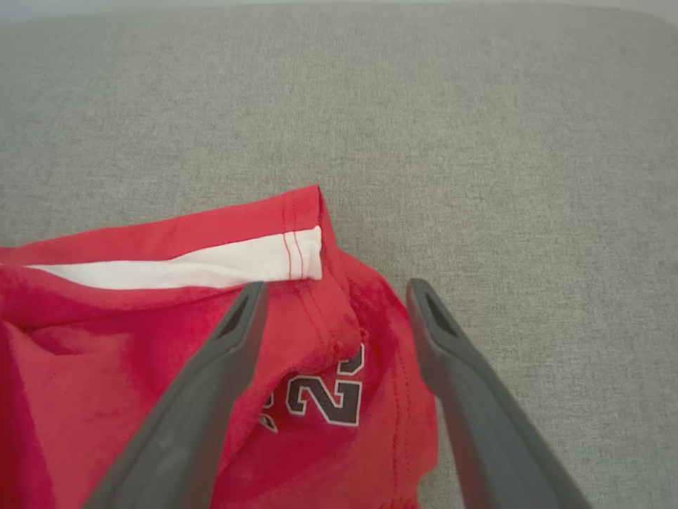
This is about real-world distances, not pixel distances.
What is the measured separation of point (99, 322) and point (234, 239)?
0.073m

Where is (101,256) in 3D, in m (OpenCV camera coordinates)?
(-0.120, 0.001, 0.176)

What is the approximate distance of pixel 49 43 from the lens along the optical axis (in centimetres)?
29.0

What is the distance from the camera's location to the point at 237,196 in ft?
0.683

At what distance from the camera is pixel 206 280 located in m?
0.163

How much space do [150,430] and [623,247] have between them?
0.235 metres

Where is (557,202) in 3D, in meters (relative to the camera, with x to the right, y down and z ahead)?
(0.128, -0.031, 0.200)

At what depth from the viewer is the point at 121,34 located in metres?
0.289

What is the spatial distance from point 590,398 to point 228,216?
0.669ft

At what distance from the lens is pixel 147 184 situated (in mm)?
214

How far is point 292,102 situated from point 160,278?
0.146m

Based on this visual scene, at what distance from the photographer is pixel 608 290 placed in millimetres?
177

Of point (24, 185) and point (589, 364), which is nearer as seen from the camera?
point (589, 364)

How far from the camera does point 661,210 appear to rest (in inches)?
7.77

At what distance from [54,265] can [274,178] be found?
12.0 centimetres

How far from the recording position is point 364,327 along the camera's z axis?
157mm

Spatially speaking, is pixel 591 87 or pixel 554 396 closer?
pixel 554 396

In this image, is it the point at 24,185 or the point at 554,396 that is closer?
the point at 554,396

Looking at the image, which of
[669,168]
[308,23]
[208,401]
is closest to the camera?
[208,401]

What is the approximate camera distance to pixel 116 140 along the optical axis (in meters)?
0.231

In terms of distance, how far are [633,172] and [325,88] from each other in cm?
20.6

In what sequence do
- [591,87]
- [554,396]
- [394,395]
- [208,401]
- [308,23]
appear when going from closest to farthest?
[208,401]
[394,395]
[554,396]
[591,87]
[308,23]

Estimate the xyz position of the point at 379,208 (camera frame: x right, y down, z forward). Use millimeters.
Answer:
(24, -26, 201)
